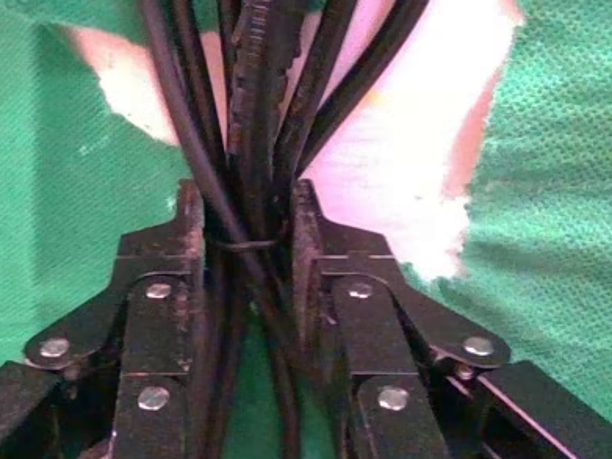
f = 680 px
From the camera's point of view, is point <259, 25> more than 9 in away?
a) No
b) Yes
a
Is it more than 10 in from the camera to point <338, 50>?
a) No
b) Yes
a
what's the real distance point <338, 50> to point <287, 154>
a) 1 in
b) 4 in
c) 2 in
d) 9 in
a
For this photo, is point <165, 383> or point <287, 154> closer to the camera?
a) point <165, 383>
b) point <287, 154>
a
